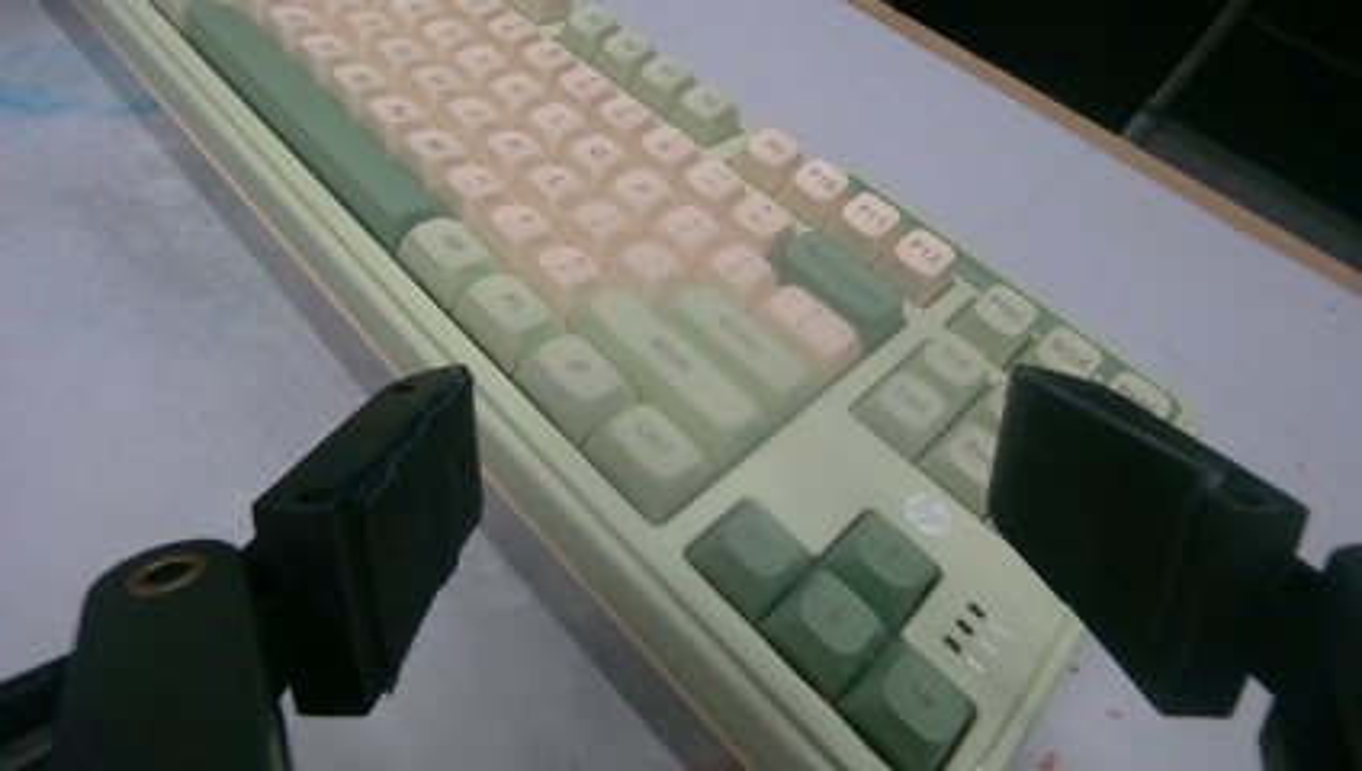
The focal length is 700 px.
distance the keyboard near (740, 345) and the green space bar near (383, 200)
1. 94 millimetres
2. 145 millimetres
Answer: 1
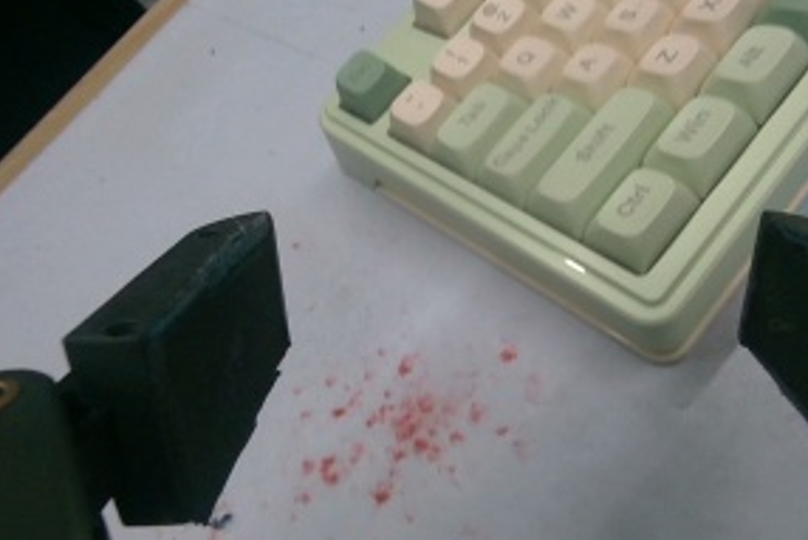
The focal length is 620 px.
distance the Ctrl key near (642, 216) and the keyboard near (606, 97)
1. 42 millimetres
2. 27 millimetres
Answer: 1
